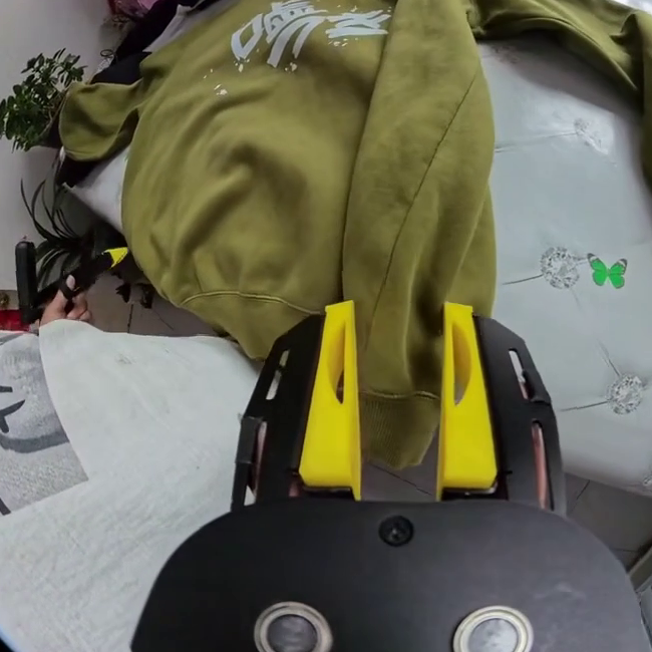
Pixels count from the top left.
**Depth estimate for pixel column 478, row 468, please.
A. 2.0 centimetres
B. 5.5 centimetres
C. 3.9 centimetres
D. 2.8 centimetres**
B. 5.5 centimetres

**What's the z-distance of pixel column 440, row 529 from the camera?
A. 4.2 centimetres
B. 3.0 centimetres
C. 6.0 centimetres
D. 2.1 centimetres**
A. 4.2 centimetres

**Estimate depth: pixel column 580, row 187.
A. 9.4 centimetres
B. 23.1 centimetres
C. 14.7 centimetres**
C. 14.7 centimetres

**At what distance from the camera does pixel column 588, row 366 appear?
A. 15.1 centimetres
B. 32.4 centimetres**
A. 15.1 centimetres

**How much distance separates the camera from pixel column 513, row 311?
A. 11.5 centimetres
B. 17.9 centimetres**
B. 17.9 centimetres

